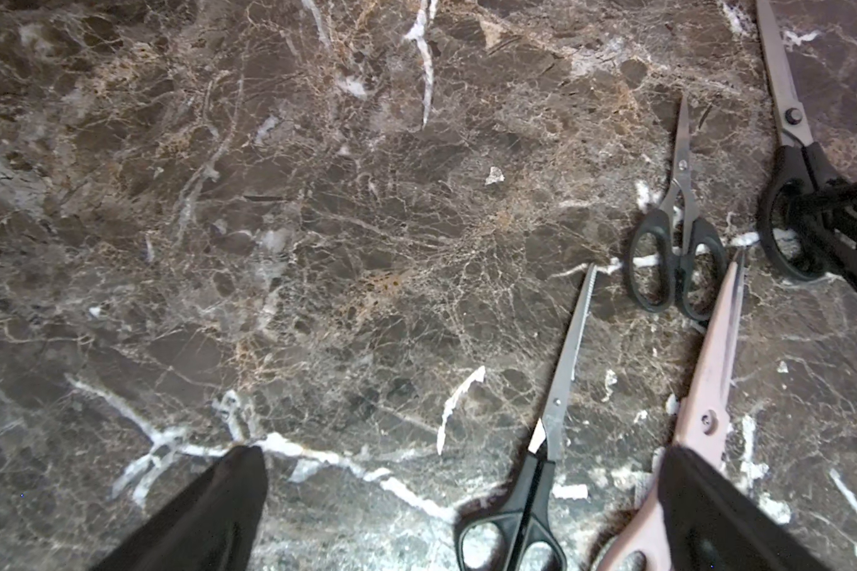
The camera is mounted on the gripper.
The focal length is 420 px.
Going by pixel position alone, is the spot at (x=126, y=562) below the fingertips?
yes
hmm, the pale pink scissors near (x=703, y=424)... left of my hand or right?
right
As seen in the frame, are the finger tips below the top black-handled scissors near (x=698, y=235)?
yes
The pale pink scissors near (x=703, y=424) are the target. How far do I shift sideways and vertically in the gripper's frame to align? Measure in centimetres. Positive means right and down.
12.4, 9.3
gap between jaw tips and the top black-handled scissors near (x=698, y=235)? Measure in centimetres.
19.2
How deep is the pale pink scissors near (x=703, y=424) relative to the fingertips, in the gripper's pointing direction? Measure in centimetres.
8.9
